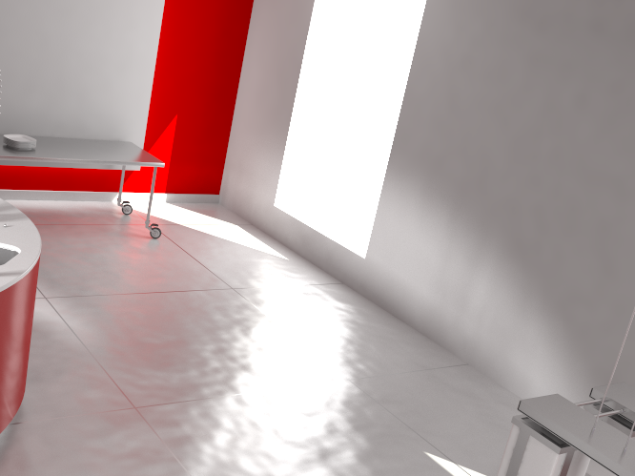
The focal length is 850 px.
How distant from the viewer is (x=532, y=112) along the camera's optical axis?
5665 mm

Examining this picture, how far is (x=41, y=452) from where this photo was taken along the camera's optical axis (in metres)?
3.95

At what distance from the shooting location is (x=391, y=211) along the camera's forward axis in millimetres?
6749

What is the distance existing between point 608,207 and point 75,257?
152 inches

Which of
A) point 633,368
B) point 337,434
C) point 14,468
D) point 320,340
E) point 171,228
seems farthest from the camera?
point 171,228

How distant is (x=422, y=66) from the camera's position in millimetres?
6461

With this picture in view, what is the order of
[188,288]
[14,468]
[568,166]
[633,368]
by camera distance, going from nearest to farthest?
[14,468] → [633,368] → [568,166] → [188,288]

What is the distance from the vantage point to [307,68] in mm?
7726

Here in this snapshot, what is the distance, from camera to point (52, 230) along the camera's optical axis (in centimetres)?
698

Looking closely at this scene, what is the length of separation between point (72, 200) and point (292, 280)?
2.38 meters

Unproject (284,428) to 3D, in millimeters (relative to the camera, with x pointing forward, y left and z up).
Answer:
(4675, 183, -1058)

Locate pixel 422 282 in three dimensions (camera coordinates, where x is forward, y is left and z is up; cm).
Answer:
(648, -80, -34)

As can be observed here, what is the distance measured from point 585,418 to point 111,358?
3.98 metres

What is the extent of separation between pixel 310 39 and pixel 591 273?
3522 millimetres

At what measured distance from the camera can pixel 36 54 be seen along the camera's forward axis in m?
6.94

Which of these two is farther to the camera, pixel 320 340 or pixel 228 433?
pixel 320 340

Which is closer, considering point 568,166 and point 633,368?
point 633,368

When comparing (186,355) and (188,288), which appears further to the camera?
(188,288)

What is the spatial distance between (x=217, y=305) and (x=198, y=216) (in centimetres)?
225

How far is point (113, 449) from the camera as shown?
4.11m

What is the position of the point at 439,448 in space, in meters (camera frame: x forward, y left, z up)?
(4.84, -0.69, -1.20)

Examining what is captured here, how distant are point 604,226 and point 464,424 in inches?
57.7

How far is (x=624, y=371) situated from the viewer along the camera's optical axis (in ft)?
16.9
